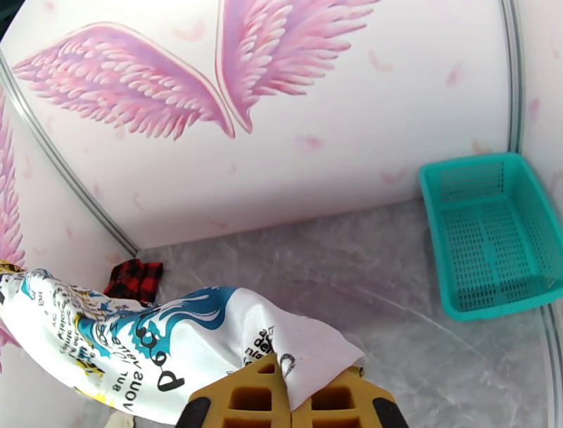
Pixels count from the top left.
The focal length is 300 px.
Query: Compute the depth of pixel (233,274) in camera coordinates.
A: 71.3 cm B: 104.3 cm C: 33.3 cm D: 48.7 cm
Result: A
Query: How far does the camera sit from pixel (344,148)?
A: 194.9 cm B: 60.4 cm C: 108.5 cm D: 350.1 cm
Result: B
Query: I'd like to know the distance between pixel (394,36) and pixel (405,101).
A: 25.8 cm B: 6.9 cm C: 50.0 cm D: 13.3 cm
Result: D
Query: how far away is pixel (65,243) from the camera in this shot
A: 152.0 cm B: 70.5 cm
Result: B
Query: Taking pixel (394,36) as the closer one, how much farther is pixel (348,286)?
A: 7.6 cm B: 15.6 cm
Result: B
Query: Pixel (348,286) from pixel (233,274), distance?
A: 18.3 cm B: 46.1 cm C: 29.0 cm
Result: C
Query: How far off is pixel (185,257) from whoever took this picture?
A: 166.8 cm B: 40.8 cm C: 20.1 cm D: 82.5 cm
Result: D
